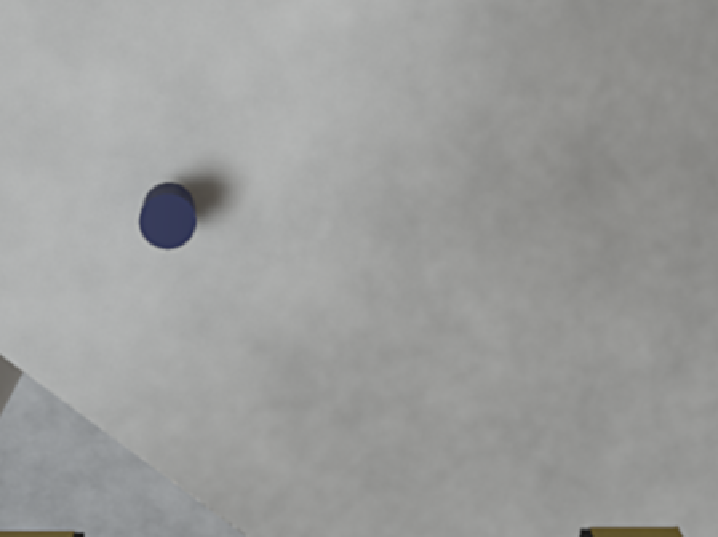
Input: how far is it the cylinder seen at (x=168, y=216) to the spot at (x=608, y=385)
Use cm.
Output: 28.4
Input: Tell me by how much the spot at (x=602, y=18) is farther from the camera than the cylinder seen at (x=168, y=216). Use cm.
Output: 6.7
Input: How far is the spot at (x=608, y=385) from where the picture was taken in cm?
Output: 47.4
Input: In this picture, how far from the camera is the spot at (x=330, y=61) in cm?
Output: 39.0
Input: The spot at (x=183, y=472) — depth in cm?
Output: 42.6
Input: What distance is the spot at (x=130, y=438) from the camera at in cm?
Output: 41.5
